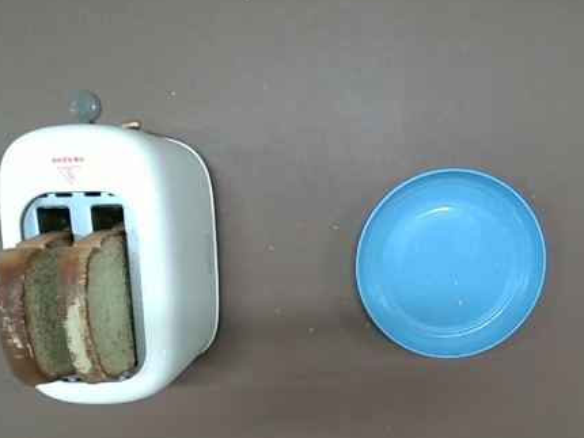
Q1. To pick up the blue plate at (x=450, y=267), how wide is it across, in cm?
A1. About 19.8 cm

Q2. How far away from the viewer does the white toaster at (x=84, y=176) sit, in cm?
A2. About 39.3 cm

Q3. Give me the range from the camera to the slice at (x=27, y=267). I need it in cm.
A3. About 35.1 cm

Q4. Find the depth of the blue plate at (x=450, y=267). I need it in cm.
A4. About 56.4 cm

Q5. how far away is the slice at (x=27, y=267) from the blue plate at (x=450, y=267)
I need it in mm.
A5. About 389 mm

